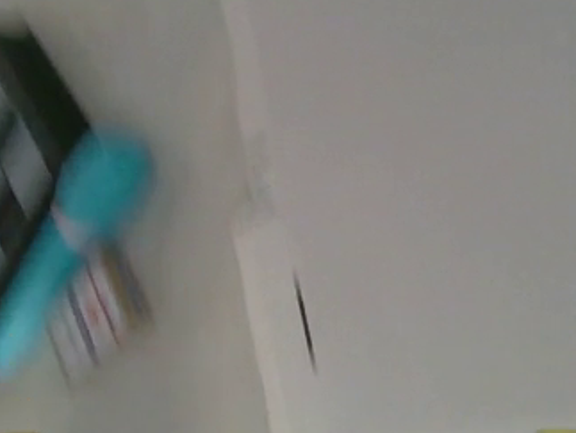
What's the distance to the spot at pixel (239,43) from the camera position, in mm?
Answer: Somewhere near 414 millimeters.
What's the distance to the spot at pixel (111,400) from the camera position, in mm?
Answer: Somewhere near 488 millimeters.
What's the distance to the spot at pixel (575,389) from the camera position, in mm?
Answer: Somewhere near 295 millimeters.
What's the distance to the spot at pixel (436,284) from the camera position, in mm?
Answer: Somewhere near 335 millimeters.
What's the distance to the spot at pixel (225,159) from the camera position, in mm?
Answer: Somewhere near 421 millimeters.
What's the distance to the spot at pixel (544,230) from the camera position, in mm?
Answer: Somewhere near 303 millimeters.
